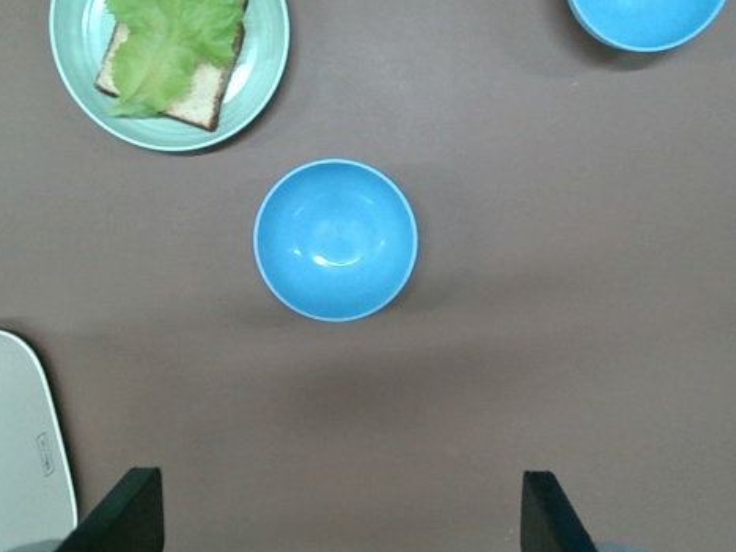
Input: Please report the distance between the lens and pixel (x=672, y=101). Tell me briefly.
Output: Somewhere near 526 mm.
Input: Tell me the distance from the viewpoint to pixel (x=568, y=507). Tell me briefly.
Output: About 130 mm from the camera.
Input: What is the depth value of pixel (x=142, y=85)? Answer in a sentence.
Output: The depth is 504 mm.
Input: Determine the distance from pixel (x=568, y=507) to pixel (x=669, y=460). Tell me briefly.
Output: Somewhere around 532 mm.
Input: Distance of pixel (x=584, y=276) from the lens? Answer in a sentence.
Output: Its depth is about 555 mm.
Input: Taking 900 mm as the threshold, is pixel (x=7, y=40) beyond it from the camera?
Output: Nope.
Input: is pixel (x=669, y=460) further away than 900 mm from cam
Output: Nope.
